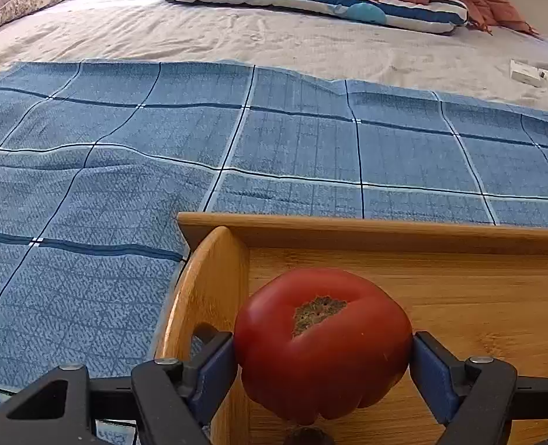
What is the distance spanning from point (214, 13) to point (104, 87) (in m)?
0.49

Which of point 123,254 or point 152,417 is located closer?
point 152,417

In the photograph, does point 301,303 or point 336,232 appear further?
point 336,232

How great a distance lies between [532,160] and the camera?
40.3cm

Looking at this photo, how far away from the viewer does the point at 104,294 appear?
0.755 feet

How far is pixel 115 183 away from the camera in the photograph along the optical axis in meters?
0.30

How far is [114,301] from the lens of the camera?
22.6 centimetres

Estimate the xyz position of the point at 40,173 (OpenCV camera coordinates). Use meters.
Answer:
(-0.190, -0.040, 0.316)

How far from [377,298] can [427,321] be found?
3.83 inches

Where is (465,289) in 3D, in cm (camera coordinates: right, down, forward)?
(11.4, 4.0, 24.2)

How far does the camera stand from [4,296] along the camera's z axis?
8.63 inches

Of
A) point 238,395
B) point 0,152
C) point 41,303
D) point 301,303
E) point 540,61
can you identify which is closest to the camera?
point 301,303

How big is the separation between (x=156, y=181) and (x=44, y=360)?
0.488 feet

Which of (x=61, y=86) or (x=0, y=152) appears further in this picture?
(x=61, y=86)

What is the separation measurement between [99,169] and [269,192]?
13.1cm

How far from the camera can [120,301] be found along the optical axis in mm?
225

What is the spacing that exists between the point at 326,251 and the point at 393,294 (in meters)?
0.05

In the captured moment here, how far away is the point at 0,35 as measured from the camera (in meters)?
0.78

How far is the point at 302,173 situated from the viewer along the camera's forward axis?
13.51 inches

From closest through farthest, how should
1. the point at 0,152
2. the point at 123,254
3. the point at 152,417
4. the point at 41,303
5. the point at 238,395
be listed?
1. the point at 152,417
2. the point at 238,395
3. the point at 41,303
4. the point at 123,254
5. the point at 0,152

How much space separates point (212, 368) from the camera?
11.8 centimetres

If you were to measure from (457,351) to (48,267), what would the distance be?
240mm

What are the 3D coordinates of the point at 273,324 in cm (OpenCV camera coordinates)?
(-0.1, 3.3, 13.8)
